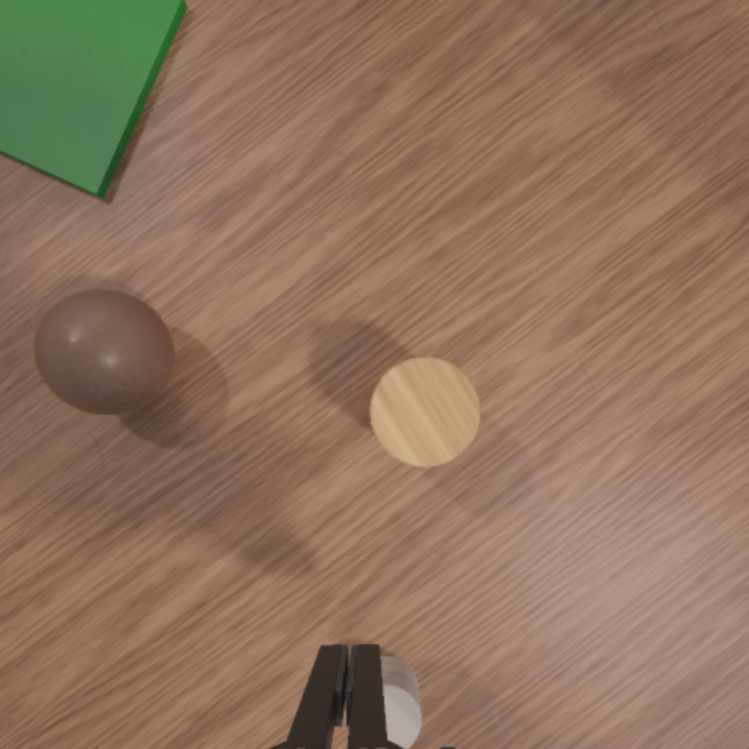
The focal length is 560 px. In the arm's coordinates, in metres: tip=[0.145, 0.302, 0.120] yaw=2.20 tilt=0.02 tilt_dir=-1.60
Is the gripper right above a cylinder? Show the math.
Cylinder: pixel (401, 702)
Going straight down, the gripper lands at: (359, 603)
Error right in the picture ≈ 0.016 m
Error up in the picture ≈ -0.026 m
Picture right, in the arm's axes = (cos(yaw), sin(yaw)) = (cos(2.20), sin(2.20)) = (-0.589, 0.808)
Picture up, in the arm's axes = (-sin(yaw), cos(yaw)) = (-0.808, -0.589)
Move = error right × picture right + error up × picture up = 0.016 × (-0.589, 0.808) + (-0.026) × (-0.808, -0.589) = (0.012, 0.028) m
New position = tip + move = (0.145, 0.302) + (0.012, 0.028) = (0.157, 0.330) m
Length of the move = √(0.012² + 0.028²) = 0.030 m
Lined up (within 0.02 m)? 0.030 ≥ 0.02, so no
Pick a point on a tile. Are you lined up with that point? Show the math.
Tile: pixel (66, 79)
Going straight down, the gripper lands at: (359, 603)
Error right in the picture ≈ -0.106 m
Error up in the picture ≈ 0.196 m
Picture right, in the arm's axes = (cos(yaw), sin(yaw)) = (cos(2.20), sin(2.20)) = (-0.589, 0.808)
Picture up, in the arm's axes = (-sin(yaw), cos(yaw)) = (-0.808, -0.589)
Move = error right × picture right + error up × picture up = -0.106 × (-0.589, 0.808) + 0.196 × (-0.808, -0.589) = (-0.096, -0.201) m
New position = tip + move = (0.145, 0.302) + (-0.096, -0.201) = (0.049, 0.101) m
Length of the move = √((-0.096)² + (-0.201)²) = 0.223 m
Lined up (within 0.02 m)? 0.223 ≥ 0.02, so no
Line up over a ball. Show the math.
Ball: pixel (104, 351)
Going straight down, the gripper lands at: (359, 603)
Error right in the picture ≈ -0.076 m
Error up in the picture ≈ 0.093 m
Picture right, in the arm's axes = (cos(yaw), sin(yaw)) = (cos(2.20), sin(2.20)) = (-0.589, 0.808)
Picture up, in the arm's axes = (-sin(yaw), cos(yaw)) = (-0.808, -0.589)
Move = error right × picture right + error up × picture up = -0.076 × (-0.589, 0.808) + 0.093 × (-0.808, -0.589) = (-0.030, -0.116) m
New position = tip + move = (0.145, 0.302) + (-0.030, -0.116) = (0.115, 0.186) m
Length of the move = √((-0.030)² + (-0.116)²) = 0.120 m
Lined up before the move (within 0.02 m)? 0.120 ≥ 0.02, so no
